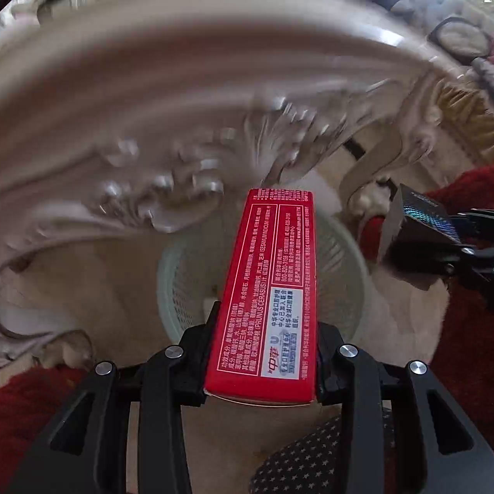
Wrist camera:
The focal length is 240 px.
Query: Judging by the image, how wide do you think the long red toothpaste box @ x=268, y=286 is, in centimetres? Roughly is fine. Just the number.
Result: 3
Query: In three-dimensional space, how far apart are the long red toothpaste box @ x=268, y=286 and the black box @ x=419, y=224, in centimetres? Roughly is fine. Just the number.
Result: 8
